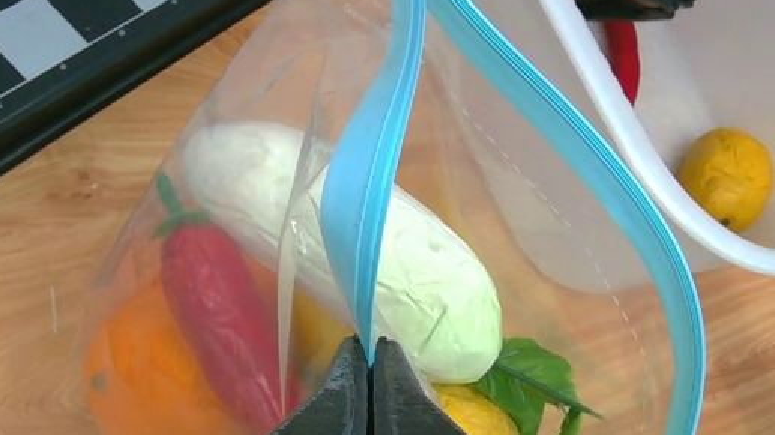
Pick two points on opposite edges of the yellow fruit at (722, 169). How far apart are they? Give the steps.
Actual span ≈ 6.5 cm
Edges: (691, 149), (768, 200)
Apparent span = sqrt((768 - 691)^2 + (200 - 149)^2) = 92 px
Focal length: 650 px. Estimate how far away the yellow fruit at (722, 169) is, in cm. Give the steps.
Distance from the camera = focal length * actual span / apparent span = 650 * 6.5 / 92 = 45.9 cm
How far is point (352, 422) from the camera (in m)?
0.096
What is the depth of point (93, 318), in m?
0.312
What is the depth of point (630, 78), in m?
0.486
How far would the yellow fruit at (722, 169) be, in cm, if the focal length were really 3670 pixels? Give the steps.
Distance from the camera = focal length * actual span / apparent span = 3670 * 6.5 / 92 = 259.3 cm
